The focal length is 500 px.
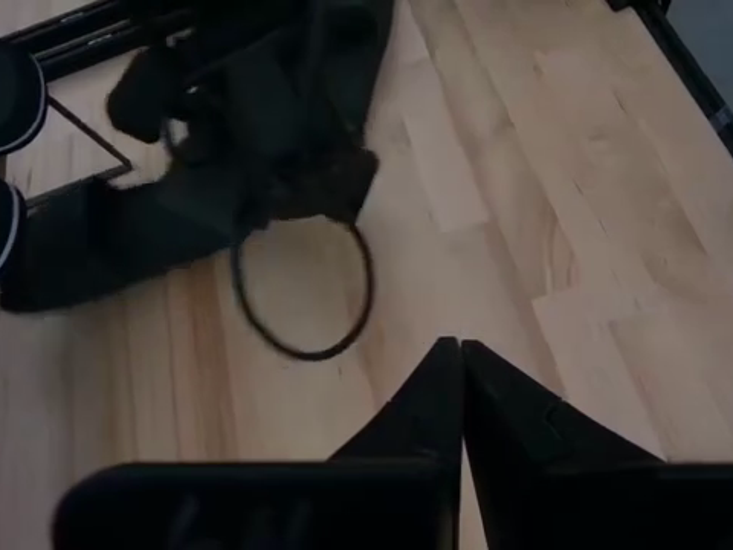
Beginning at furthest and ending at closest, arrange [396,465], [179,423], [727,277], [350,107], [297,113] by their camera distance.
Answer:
[350,107] → [179,423] → [727,277] → [297,113] → [396,465]

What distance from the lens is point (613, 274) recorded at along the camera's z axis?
367mm

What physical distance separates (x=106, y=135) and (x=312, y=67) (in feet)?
1.377

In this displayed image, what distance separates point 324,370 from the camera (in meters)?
0.399

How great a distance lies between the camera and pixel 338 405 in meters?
0.386

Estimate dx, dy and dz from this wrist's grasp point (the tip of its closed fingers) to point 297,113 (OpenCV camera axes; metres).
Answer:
(-0.052, -0.095, 0.126)

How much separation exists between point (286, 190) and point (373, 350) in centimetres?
17.8

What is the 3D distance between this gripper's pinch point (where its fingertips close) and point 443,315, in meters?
0.285

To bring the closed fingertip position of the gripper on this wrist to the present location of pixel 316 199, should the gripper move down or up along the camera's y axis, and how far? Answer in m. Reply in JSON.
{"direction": "up", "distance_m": 0.062}

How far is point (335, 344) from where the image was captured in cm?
40.5

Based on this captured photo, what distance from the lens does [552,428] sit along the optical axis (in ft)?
0.208

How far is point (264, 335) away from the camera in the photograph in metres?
0.425

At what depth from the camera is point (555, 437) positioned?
0.061m

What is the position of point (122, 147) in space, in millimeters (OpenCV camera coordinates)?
(-258, -136, 553)

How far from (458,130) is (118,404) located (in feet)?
1.252

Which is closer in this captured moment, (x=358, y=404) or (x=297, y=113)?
(x=297, y=113)

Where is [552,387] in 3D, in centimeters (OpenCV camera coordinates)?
(13.6, 8.2, 34.9)

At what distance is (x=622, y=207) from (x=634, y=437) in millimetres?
181

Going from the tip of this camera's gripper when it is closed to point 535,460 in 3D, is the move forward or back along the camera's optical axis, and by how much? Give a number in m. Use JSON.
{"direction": "back", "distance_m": 0.050}

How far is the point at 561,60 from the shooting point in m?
0.451

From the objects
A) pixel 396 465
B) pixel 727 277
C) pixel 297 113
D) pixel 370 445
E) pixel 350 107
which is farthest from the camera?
pixel 350 107

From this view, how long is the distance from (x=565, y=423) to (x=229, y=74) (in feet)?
0.754

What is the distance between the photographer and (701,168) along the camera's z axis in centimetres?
37.9

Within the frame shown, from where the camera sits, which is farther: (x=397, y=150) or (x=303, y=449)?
(x=397, y=150)

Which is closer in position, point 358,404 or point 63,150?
point 358,404

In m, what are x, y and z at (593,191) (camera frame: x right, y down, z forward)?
(0.189, -0.069, 0.395)

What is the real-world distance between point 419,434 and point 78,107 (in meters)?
0.660
